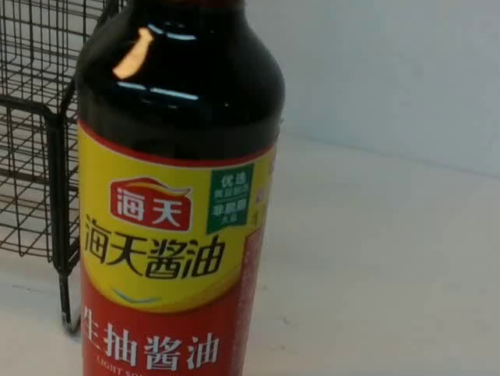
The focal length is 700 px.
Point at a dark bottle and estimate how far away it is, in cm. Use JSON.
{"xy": [177, 74], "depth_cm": 18.6}
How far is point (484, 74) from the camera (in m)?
0.527
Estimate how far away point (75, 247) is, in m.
0.345
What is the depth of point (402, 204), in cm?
52.1
